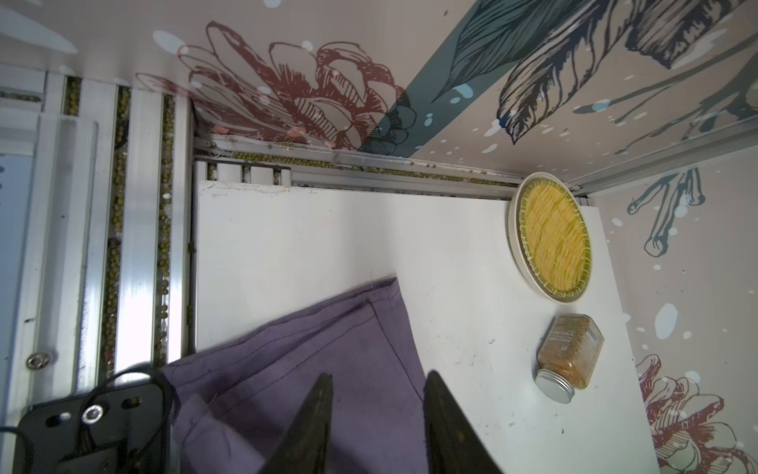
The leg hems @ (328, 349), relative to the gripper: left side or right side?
In the photo, the leg hems @ (328, 349) are found to the left of the gripper.

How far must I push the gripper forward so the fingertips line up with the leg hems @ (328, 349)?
The fingertips would draw even with the leg hems @ (328, 349) after a forward move of 119 mm.

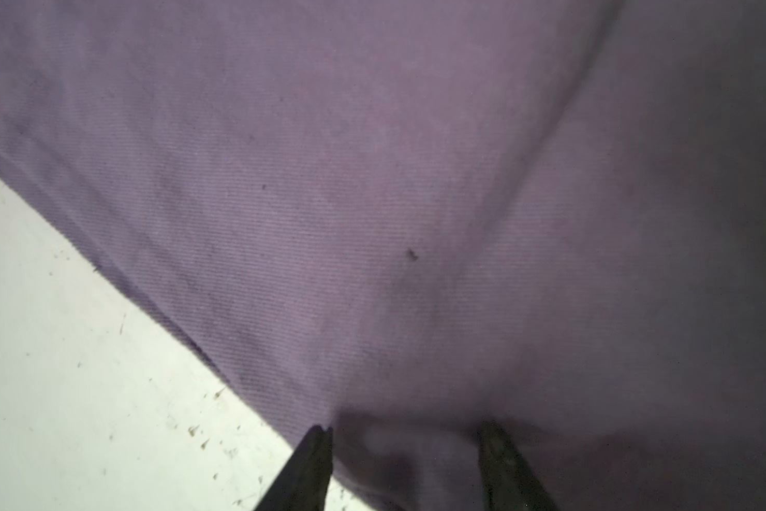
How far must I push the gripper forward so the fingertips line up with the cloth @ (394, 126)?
The fingertips would draw even with the cloth @ (394, 126) after a forward move of 49 mm.

